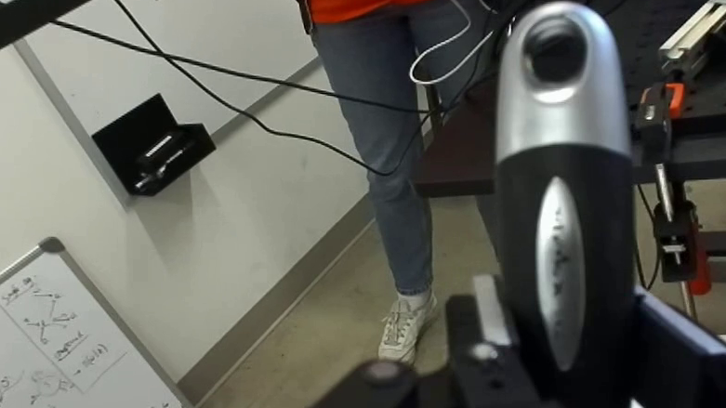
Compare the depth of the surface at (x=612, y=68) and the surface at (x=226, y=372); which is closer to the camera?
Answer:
surface at (x=612, y=68)
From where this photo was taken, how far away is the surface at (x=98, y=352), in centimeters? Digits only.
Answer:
165
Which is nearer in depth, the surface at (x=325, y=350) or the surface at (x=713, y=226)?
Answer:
surface at (x=713, y=226)
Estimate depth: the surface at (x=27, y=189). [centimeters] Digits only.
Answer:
154
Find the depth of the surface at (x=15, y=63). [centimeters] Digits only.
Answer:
150
